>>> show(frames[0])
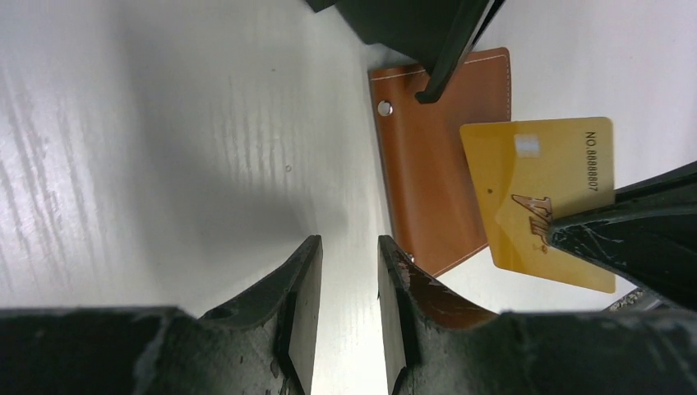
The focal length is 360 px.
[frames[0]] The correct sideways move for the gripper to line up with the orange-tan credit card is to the right.
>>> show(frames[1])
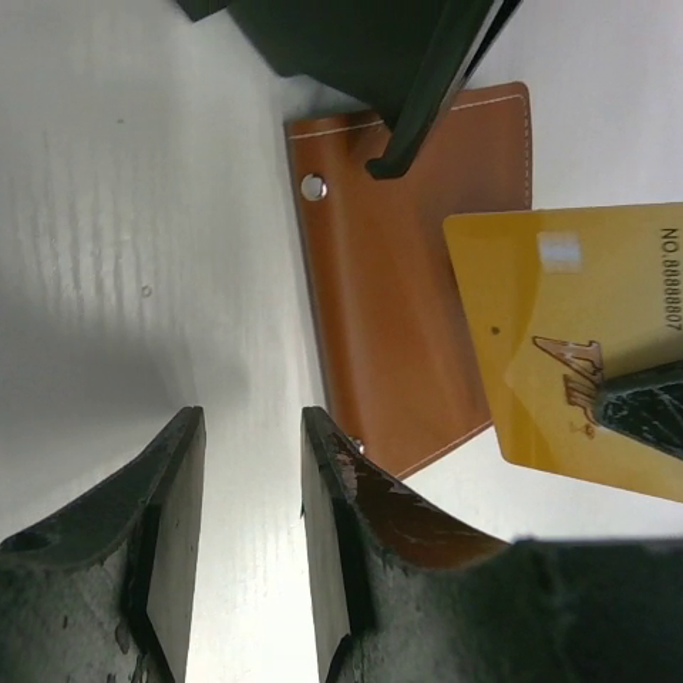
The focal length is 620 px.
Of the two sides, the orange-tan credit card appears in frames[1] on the right.
